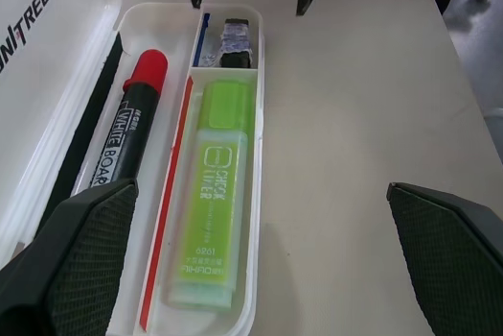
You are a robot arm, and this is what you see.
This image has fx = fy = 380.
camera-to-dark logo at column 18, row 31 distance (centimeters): 14.5
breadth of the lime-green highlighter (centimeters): 2.3
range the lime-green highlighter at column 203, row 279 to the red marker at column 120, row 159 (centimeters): 6.7
